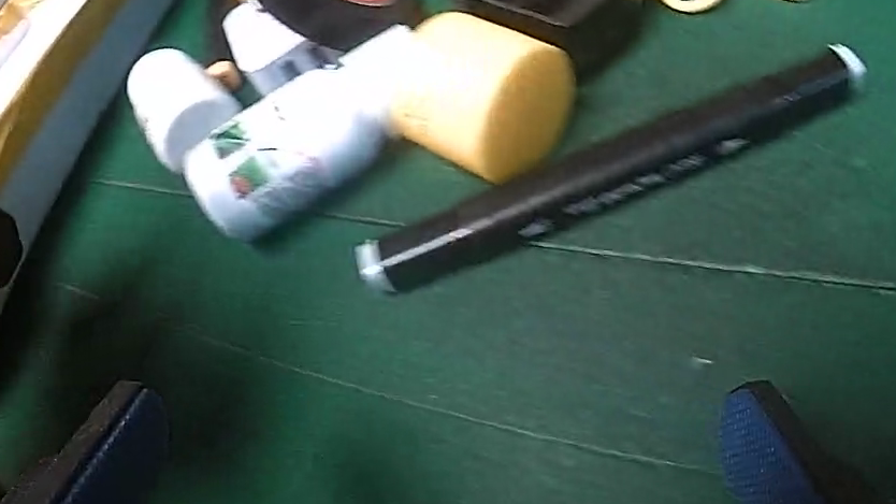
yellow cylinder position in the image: (486,98)
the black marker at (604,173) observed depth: 159 mm.
